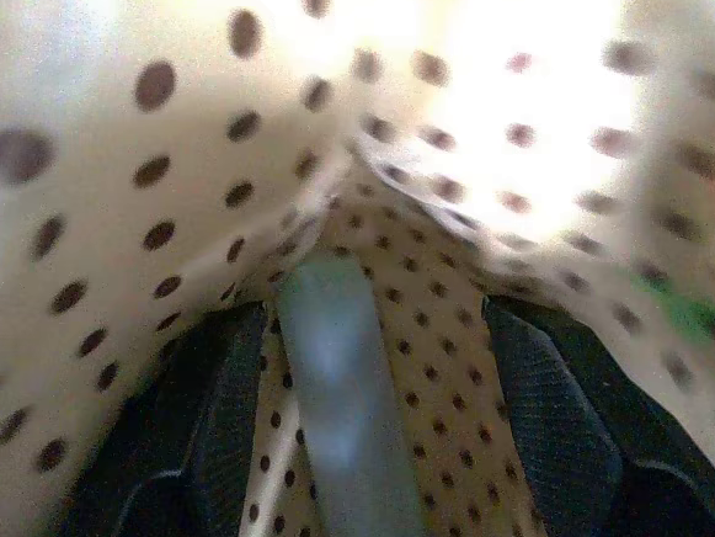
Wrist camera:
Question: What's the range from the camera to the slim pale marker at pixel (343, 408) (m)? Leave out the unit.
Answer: 0.114

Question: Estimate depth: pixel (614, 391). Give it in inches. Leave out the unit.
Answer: 2.6

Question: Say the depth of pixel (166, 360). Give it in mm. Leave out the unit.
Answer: 76

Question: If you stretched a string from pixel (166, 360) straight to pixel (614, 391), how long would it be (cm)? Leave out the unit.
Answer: 6.6

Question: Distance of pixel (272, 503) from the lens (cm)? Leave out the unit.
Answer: 11.4

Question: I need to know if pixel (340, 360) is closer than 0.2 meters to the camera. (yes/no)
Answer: Yes

